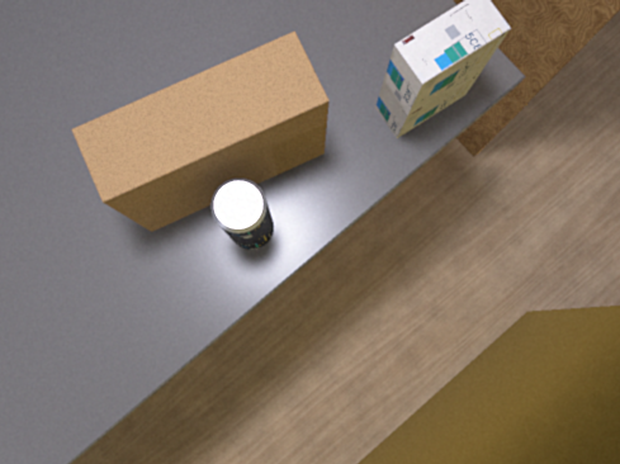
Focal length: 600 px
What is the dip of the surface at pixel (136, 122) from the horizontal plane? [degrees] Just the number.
0
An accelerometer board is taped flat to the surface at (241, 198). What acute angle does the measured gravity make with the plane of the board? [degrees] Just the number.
90
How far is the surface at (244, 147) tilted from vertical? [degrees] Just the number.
0
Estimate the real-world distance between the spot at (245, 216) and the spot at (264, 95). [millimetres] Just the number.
112
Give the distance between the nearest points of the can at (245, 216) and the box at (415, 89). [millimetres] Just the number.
176
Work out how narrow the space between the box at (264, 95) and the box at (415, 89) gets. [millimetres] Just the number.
79
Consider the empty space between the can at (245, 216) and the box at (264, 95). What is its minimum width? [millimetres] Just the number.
18
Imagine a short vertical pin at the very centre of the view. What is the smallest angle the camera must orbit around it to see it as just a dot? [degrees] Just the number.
9
